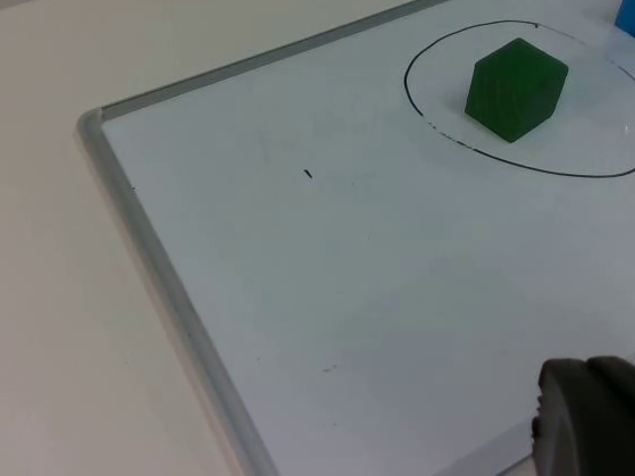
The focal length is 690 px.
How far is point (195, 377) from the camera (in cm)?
41.7
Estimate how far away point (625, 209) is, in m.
0.499
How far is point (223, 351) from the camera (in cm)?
42.9
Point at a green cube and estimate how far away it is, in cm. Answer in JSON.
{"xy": [515, 90], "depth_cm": 51.2}
